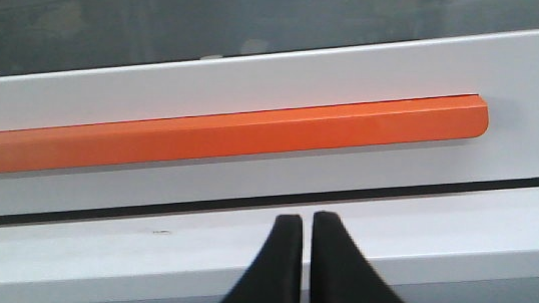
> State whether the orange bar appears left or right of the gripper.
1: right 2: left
2: left
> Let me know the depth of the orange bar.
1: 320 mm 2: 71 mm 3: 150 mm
1: 320 mm
